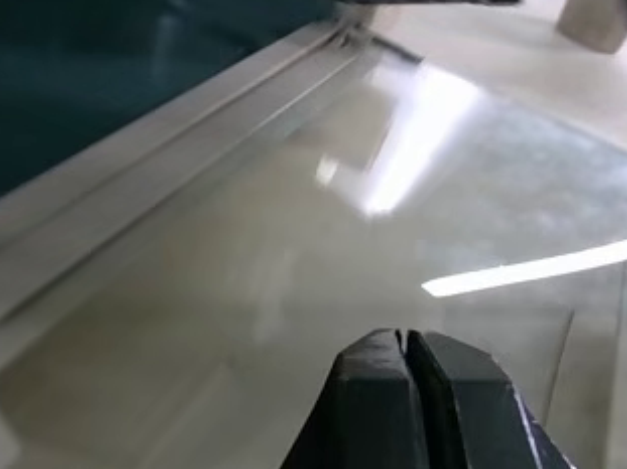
If you stretched a string from pixel <289, 83> straight to pixel <384, 435>, how long would it be? Tell me briefly.
=> Best guess: 20.1 centimetres.
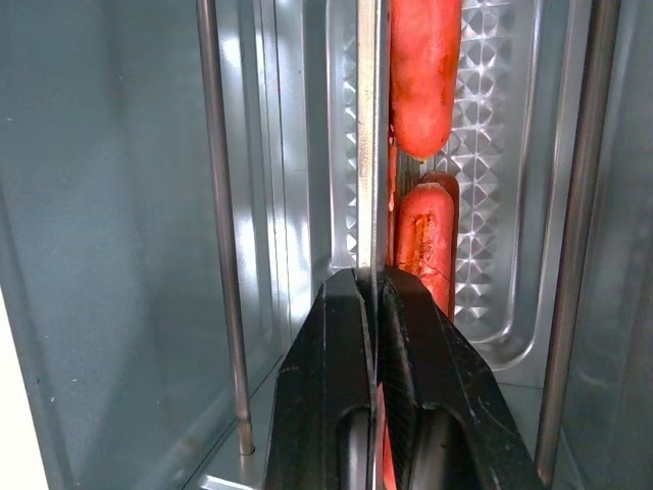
If you stretched a string from pixel <338, 83> straight to pixel <482, 199>, how long would it be? Tell me briefly.
=> Best guess: 11.1 centimetres.
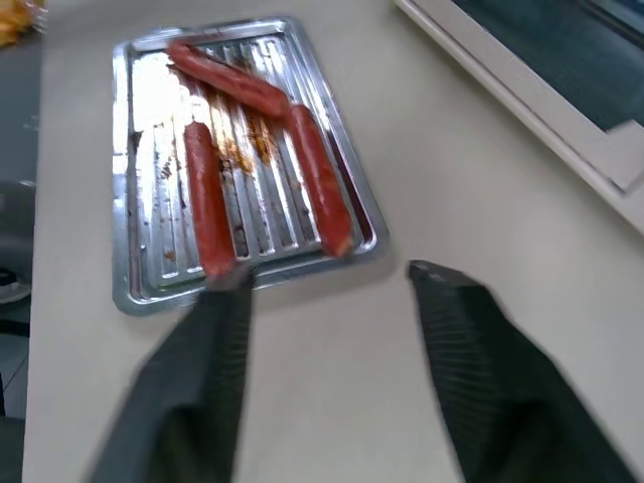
If you stretched a string from pixel <201, 299> straight to pixel <147, 230>, how long would it be? Tell me briefly.
=> Best guess: 17.2 centimetres.
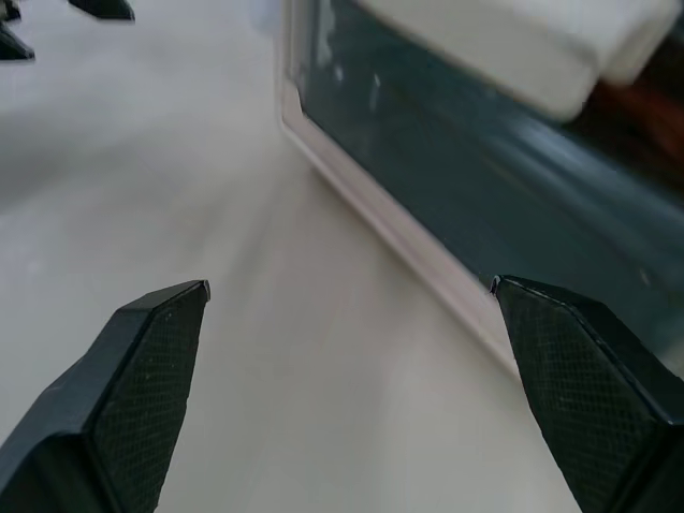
If you stretched a string from pixel <133, 474> straight to pixel <184, 367>, how long would it be? Tell me briefly.
=> Best guess: 2.5 centimetres.
